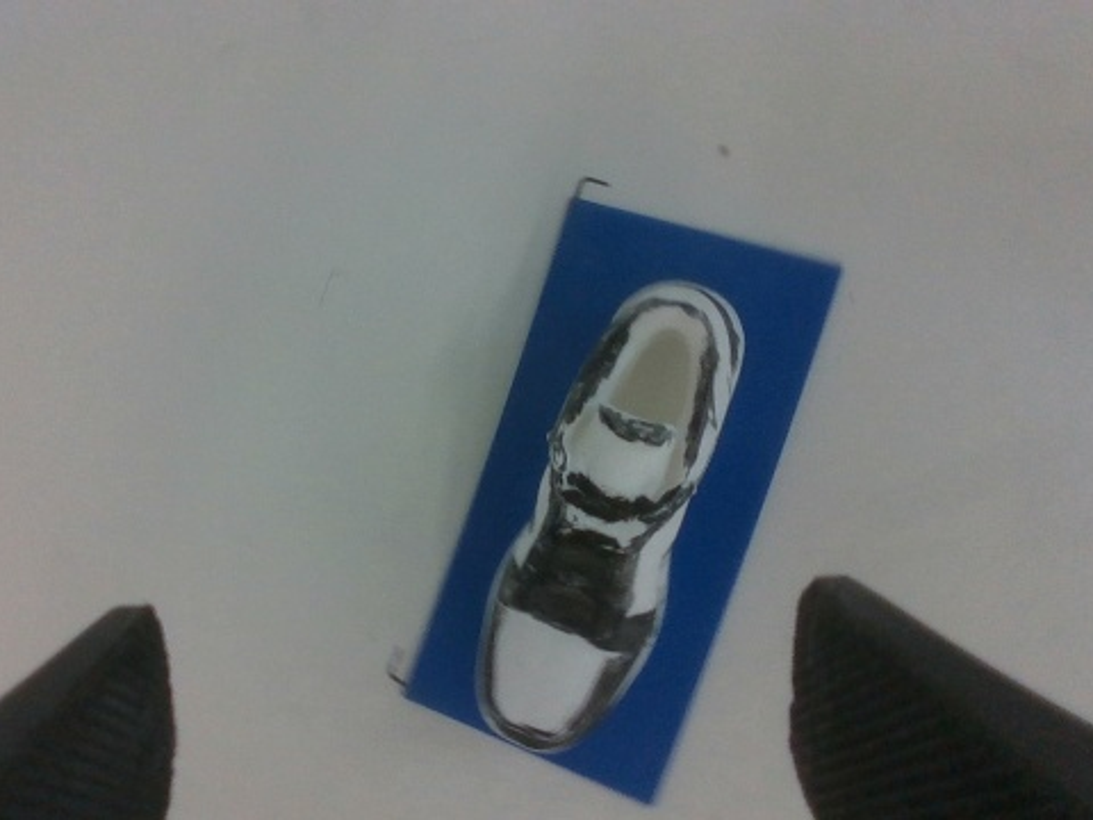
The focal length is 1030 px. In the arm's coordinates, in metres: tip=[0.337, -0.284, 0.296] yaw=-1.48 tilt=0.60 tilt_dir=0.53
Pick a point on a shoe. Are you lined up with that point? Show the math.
Shoe: pixel (613, 525)
Spot straight below the gripper: (687, 596)
Error right in the image ≈ -0.016 m
Error up in the image ≈ 0.024 m
Image right, in the arm's axes = (cos(yaw), sin(yaw)) = (cos(-1.48), sin(-1.48)) = (0.091, -0.996)
Image up, in the arm's axes = (-sin(yaw), cos(yaw)) = (0.996, 0.091)
Move = error right × image right + error up × image up = -0.016 × (0.091, -0.996) + 0.024 × (0.996, 0.091) = (0.022, 0.018) m
New position = tip + move = (0.337, -0.284) + (0.022, 0.018) = (0.359, -0.266) m
Distance to move = √(0.022² + 0.018²) = 0.028 m
Lined up (within 0.02 m)? 0.028 ≥ 0.02, so no
